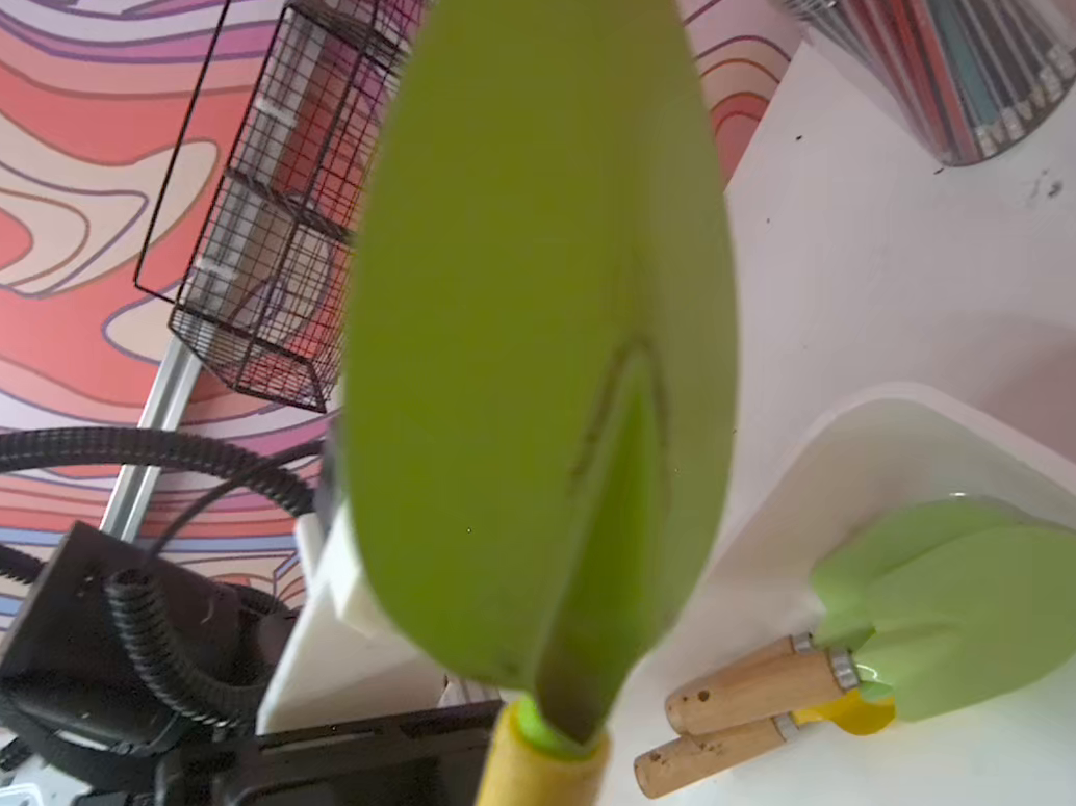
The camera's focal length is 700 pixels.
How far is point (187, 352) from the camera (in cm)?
60.1
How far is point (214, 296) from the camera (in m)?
0.582
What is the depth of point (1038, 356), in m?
0.331
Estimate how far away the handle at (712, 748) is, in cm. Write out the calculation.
Physical span ≈ 8.1 cm
Edges: (637, 780), (781, 720)
Apparent span = √((781 − 637)² + (780 − 720)²) = 156 px
Distance from the camera = focal length × physical span / apparent span = 700 × 8.1 / 156 = 36.3 cm
